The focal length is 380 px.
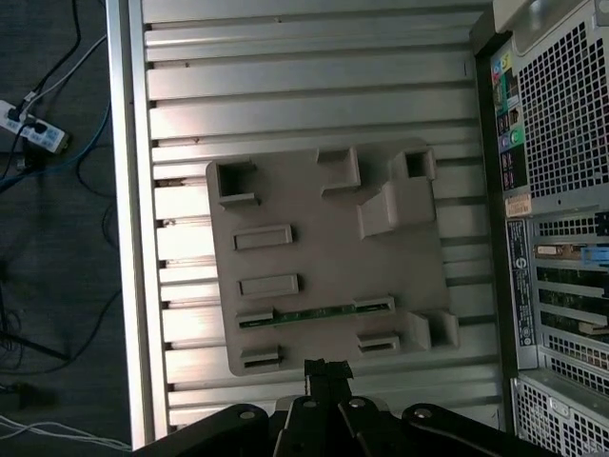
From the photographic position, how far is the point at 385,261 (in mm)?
364

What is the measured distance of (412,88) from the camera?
382 mm

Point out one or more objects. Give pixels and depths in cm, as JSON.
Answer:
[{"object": "grey fixture plate", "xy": [328, 239], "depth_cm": 36.3}]

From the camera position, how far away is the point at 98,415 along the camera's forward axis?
117.1cm

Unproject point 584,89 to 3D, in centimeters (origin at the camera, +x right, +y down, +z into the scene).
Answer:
(19.0, -9.8, 25.2)

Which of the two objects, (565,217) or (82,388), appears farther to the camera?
(82,388)

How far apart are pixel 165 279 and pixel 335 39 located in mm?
294

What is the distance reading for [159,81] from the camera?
374 mm

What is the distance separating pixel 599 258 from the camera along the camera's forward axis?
0.792 feet

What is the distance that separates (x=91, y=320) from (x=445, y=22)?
123.9 centimetres

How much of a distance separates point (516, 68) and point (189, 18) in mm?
313

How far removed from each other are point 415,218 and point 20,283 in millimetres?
1361

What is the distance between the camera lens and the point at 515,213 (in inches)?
13.42

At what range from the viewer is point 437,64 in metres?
0.380

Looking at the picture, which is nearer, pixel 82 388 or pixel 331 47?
pixel 331 47

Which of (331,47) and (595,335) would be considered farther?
(331,47)

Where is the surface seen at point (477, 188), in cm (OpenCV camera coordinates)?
(17.5, -4.6, 37.6)

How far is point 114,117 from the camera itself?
0.371m
